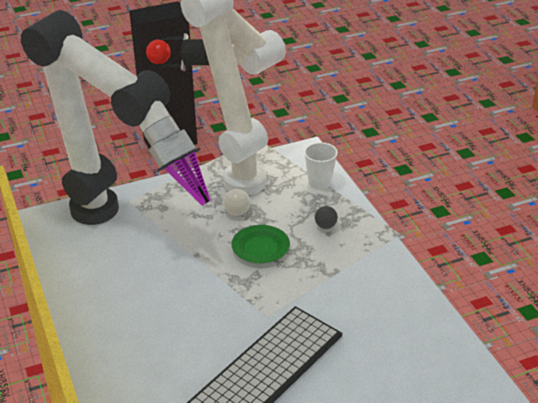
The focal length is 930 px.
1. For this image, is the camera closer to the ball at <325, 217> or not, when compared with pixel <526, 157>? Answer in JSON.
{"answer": true}
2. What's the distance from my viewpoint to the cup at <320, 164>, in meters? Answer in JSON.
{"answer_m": 2.35}
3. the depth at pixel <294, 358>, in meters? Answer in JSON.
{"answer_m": 1.94}
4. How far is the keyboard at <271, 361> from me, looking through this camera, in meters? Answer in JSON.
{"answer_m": 1.94}
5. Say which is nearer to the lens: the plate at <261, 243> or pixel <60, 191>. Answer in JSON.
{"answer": "plate at <261, 243>"}
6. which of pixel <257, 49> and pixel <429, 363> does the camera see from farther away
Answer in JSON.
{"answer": "pixel <257, 49>"}
